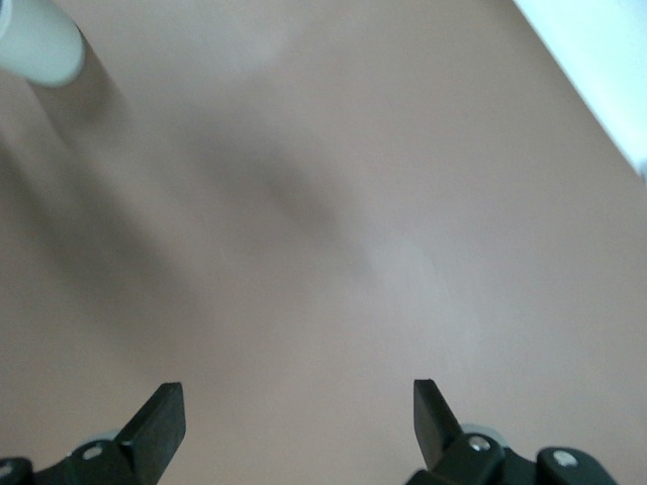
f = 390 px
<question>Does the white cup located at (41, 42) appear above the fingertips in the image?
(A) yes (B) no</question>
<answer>(A)</answer>
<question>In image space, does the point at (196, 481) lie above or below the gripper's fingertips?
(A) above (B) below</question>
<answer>(B)</answer>
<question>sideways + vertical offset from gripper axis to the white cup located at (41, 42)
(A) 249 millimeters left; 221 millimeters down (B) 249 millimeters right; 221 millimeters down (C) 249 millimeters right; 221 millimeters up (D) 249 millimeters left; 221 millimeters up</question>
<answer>(D)</answer>
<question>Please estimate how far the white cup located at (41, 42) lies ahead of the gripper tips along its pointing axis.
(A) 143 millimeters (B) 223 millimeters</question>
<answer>(B)</answer>
